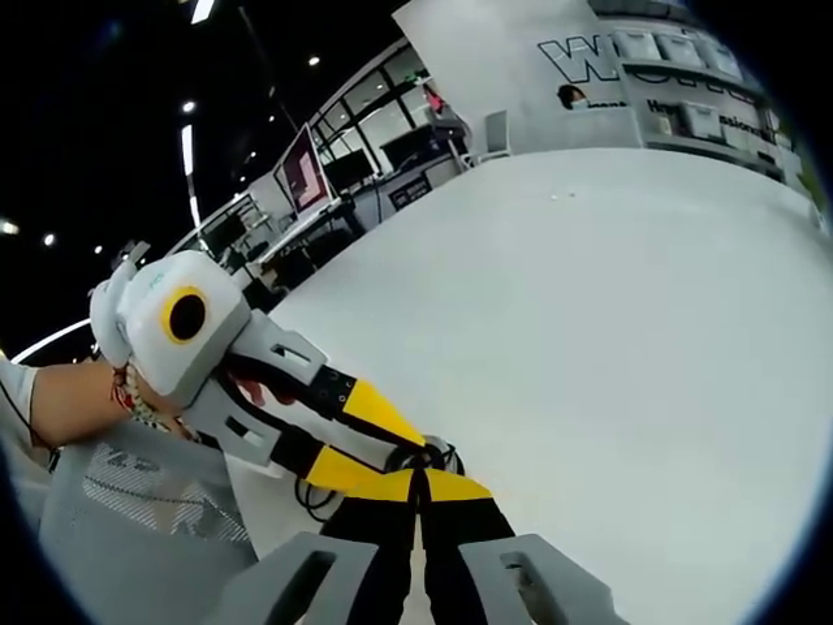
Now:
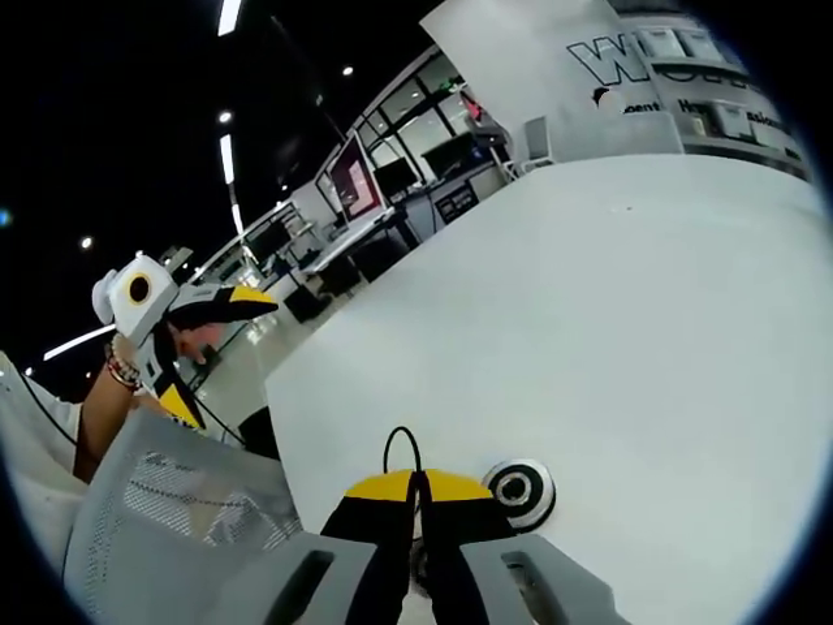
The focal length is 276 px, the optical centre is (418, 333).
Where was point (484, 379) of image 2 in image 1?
[403, 361]
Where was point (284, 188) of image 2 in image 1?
[242, 179]
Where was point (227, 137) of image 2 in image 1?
[188, 127]
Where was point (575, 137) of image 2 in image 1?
[535, 132]
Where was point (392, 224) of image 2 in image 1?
[339, 215]
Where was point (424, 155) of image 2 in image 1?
[383, 147]
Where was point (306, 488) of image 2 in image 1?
[242, 473]
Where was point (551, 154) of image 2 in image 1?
[509, 147]
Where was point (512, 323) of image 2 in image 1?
[436, 306]
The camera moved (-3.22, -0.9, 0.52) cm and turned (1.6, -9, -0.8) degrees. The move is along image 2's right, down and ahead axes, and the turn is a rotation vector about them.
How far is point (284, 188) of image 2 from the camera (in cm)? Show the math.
Same point in image 1: (242, 179)
Lens distortion: too large to triangulate
Estimated depth ≈ 428.5 cm
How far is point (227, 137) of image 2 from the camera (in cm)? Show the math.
Same point in image 1: (188, 127)
Lens distortion: too large to triangulate
Estimated depth ≈ 170.0 cm
